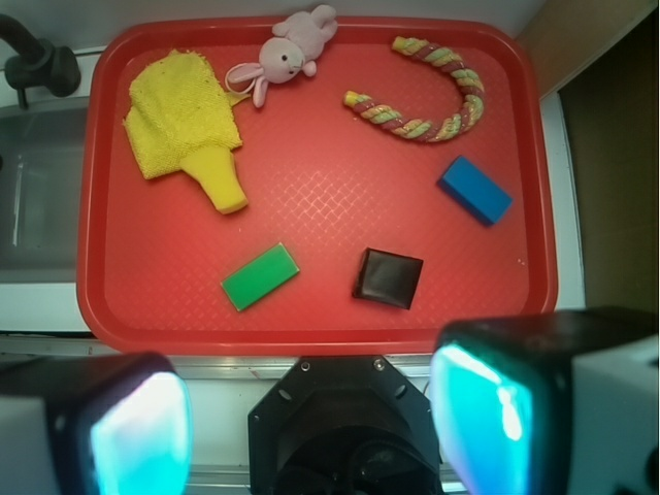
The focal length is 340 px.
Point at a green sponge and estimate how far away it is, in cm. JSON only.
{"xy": [260, 276], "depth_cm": 27.9}
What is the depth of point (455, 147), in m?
0.30
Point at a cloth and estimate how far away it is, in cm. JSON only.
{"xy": [180, 114], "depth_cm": 27.9}
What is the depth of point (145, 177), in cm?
28.8
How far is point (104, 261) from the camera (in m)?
0.29
